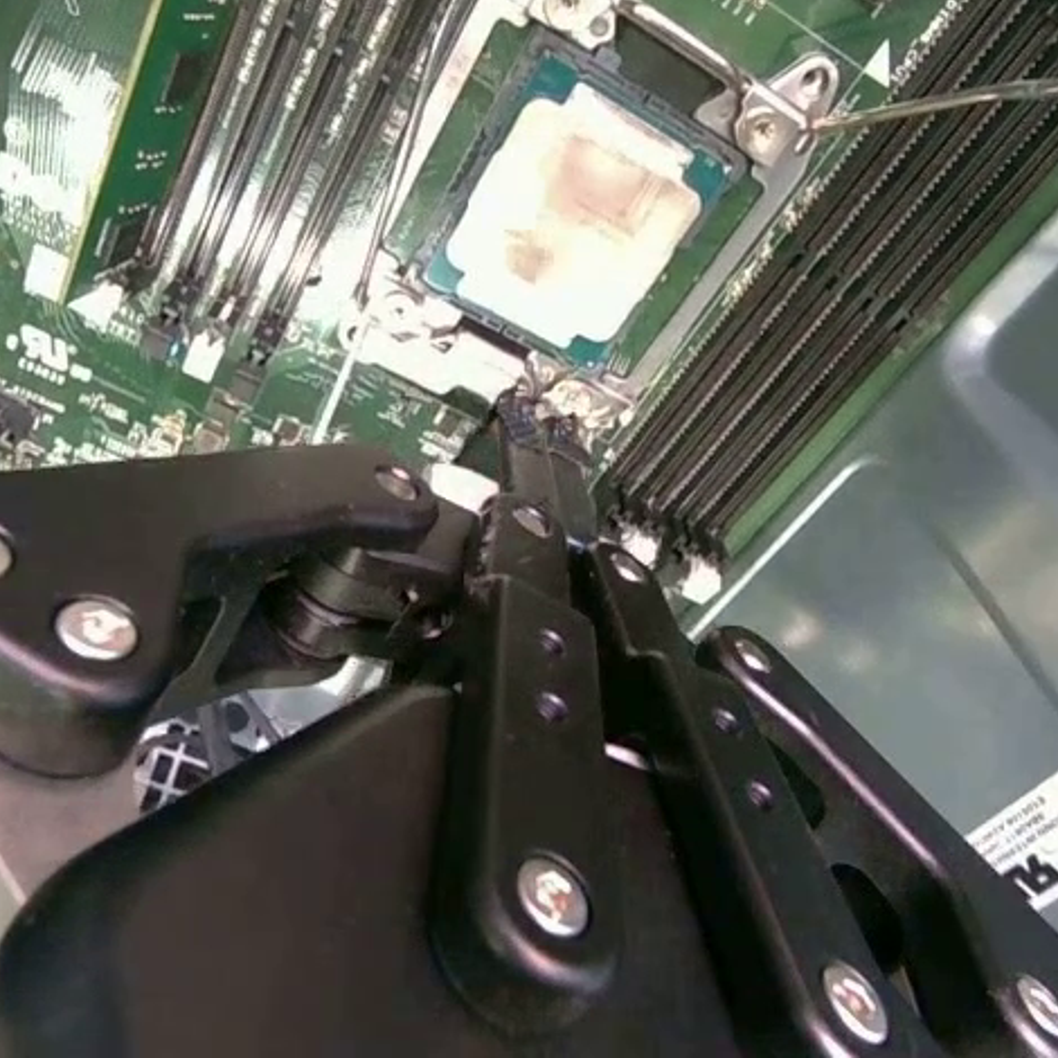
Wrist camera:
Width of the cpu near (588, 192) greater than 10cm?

Nope.

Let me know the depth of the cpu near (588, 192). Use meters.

Roughly 0.183m from the viewpoint.

